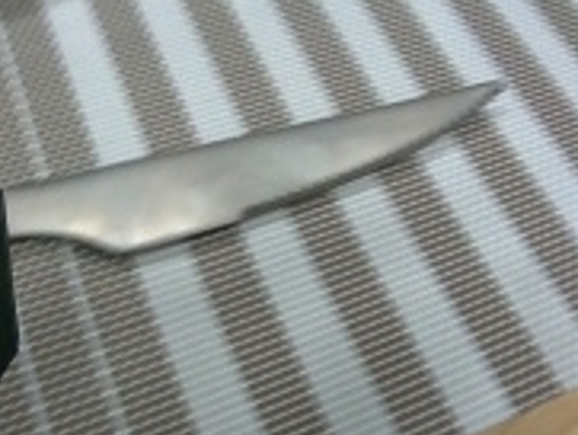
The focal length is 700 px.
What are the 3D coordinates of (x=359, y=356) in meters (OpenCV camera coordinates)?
(0.013, 0.027, 0.135)

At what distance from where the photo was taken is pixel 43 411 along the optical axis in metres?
0.123

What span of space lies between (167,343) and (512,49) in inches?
4.62

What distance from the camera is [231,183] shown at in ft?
0.480

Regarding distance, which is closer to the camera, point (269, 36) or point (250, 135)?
point (250, 135)

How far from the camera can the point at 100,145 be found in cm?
15.4

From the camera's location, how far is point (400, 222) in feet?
0.499

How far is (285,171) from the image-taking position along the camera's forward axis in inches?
5.88

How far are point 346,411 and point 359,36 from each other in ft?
0.318

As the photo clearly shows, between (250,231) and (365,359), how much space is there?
0.035m

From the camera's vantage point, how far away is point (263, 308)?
13.8 cm

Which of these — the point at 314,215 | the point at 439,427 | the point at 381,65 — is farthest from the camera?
the point at 381,65

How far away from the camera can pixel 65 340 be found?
0.429 feet

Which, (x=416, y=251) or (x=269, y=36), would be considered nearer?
(x=416, y=251)

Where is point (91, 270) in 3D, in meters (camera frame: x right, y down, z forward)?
(-0.040, 0.011, 0.138)

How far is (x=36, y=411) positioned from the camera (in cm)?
12.3

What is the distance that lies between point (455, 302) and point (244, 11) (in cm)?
9.2

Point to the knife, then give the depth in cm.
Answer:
(221, 180), 14.6 cm
